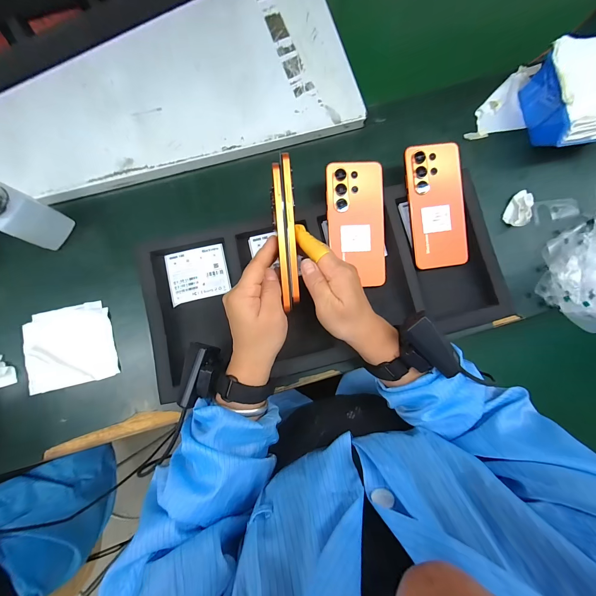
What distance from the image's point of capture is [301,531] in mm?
225

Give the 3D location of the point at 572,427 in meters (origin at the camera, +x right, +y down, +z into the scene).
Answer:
(0.699, 0.330, 0.706)

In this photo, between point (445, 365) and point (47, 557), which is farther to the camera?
point (47, 557)

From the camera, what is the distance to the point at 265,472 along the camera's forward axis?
309 mm

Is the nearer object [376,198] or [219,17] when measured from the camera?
[376,198]

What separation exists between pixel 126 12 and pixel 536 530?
0.740 metres

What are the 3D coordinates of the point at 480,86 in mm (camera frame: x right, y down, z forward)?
(287, -333, 436)

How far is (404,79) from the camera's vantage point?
3.777 ft

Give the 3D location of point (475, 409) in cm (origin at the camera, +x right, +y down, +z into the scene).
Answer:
(18.3, 11.5, 28.6)

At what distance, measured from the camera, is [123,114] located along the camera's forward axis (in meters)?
0.400

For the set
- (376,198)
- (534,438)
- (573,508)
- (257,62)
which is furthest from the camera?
(257,62)

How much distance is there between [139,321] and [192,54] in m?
0.399

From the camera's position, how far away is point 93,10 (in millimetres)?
392

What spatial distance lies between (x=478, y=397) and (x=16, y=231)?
56.0 centimetres

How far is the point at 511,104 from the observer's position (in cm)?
43.2

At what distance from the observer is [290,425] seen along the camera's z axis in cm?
37.8

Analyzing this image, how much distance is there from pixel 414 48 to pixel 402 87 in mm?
133

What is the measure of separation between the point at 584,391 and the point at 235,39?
102.4cm

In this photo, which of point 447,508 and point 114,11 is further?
point 114,11

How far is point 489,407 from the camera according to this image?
288mm

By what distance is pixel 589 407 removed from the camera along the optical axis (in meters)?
0.665

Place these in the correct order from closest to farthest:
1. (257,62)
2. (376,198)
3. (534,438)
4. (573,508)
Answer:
(573,508) → (534,438) → (376,198) → (257,62)

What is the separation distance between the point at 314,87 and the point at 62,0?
0.360 meters
